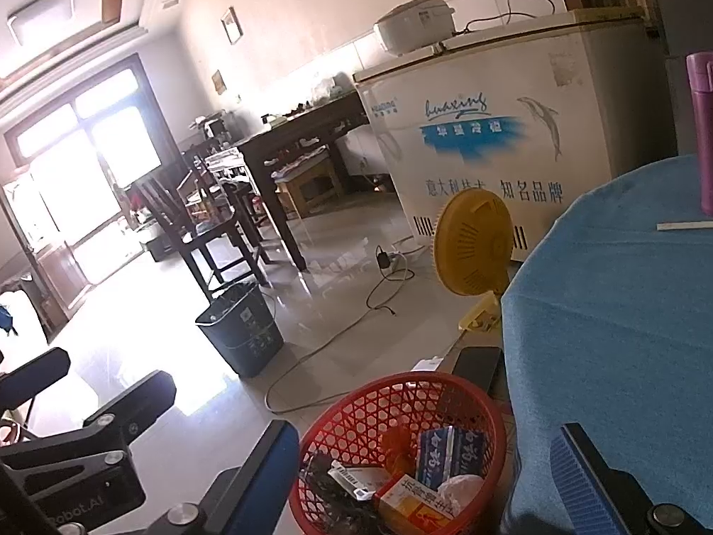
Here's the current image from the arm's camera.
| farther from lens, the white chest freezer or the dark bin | The dark bin |
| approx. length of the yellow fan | 0.456 m |
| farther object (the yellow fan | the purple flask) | The yellow fan |
